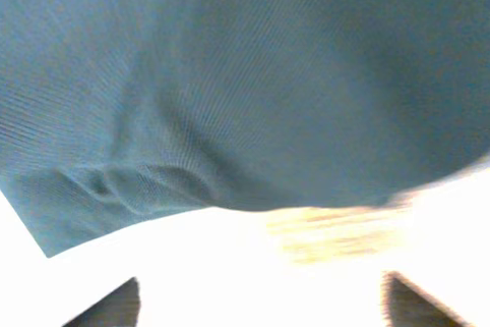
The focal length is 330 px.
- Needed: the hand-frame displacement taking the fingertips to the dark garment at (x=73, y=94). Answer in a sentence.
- The fingertips will meet the dark garment at (x=73, y=94) after a gripper-frame move of 73 millimeters left, 43 millimeters up and 55 millimeters forward.
